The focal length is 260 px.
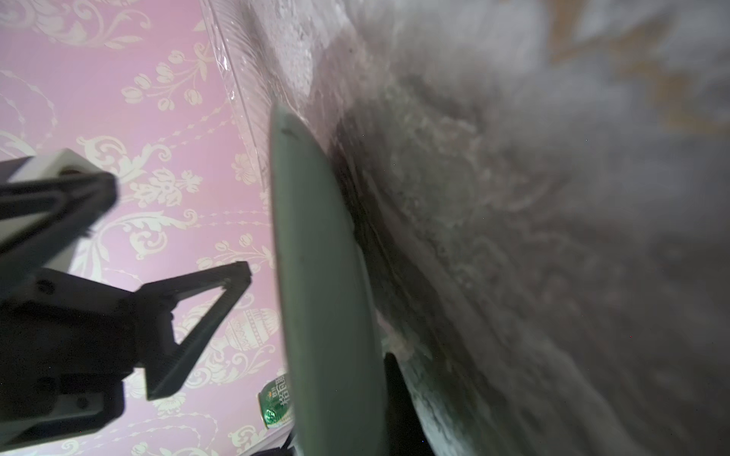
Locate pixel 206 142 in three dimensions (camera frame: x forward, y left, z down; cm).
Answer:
(42.5, 26.8, -12.4)

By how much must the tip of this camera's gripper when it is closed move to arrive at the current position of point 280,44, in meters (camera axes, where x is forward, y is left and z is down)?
(0.029, 0.041, -0.131)

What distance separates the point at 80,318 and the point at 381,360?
0.564 feet

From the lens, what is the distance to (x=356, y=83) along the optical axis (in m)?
0.072

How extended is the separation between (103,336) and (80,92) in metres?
0.391

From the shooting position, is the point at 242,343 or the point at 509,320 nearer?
the point at 509,320

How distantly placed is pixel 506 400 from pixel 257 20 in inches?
7.82

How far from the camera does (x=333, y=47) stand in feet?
0.255

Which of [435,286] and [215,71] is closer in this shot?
[435,286]

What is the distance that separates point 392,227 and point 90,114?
506mm

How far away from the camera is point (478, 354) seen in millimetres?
61

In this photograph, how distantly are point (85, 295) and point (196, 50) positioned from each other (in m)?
0.404

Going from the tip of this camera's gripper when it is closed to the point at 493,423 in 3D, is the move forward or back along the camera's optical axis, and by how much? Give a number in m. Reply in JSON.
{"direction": "back", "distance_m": 0.030}

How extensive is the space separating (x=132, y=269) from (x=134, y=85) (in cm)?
26.2

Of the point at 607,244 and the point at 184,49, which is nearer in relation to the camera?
the point at 607,244

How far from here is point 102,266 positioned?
0.391 meters

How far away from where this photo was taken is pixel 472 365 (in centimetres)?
6.5

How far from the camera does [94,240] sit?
0.383m

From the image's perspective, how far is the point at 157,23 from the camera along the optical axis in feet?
1.230

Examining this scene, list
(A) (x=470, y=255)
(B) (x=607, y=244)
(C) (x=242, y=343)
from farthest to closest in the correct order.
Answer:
(C) (x=242, y=343), (A) (x=470, y=255), (B) (x=607, y=244)

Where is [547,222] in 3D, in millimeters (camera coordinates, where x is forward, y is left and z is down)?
(37, -26, 0)

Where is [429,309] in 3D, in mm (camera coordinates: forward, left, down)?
(76, -18, 24)

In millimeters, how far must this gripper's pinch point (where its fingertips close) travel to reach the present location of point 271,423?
429

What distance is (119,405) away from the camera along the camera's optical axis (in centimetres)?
14.2

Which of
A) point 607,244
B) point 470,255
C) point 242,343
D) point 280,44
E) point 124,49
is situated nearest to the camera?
point 607,244

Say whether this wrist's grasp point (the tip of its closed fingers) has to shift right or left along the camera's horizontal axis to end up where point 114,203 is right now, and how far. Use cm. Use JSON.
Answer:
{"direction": "left", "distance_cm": 8.7}

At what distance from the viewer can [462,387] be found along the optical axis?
7.2cm
